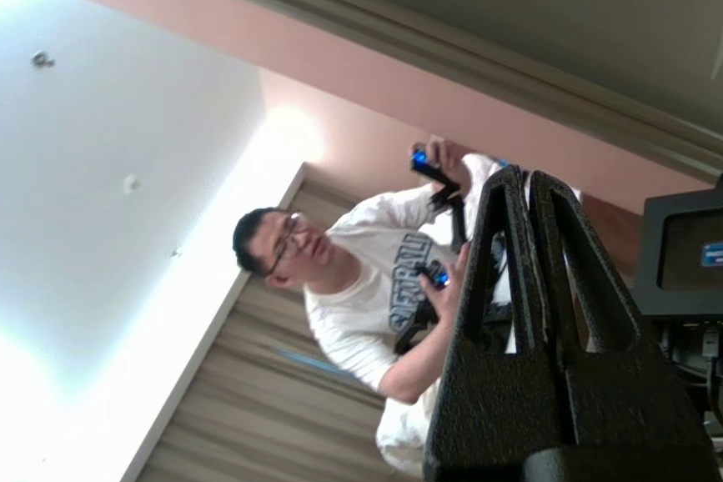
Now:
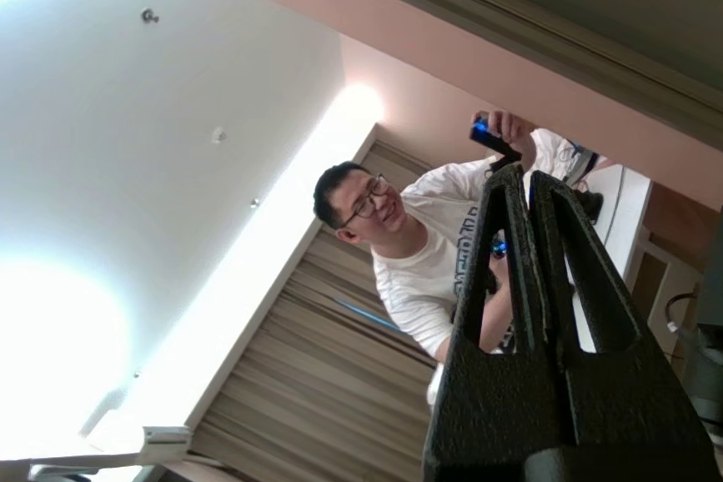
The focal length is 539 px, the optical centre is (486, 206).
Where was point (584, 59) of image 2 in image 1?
[504, 76]
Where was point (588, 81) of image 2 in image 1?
[510, 97]
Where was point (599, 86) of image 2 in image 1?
[522, 101]
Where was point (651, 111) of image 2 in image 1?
[574, 123]
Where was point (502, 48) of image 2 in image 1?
[422, 70]
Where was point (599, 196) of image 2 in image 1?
hidden
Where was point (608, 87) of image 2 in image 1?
[530, 102]
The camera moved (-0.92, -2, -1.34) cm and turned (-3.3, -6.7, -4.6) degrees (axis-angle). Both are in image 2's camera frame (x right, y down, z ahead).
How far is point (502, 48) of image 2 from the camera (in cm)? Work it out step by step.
In image 1: (422, 70)
Lens distortion: small
With the camera's turn undone = (422, 70) rotated by (3.3, 6.7, 4.6) degrees = (497, 35)
Parallax in y = 35 - 48 = -13 px
Pixels from centre = 35 - 206 = -171 px
Depth = (focal length · move down - pixels from centre · move ahead) / parallax = (539 · (-2) - (-171) · (-1.34)) / (-13) = (-1078 - 229.14) / (-13) = -1307.14 / (-13) = 100.5 cm
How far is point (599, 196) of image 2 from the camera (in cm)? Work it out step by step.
In image 1: hidden, so can't triangulate
Depth ≈ 148.3 cm
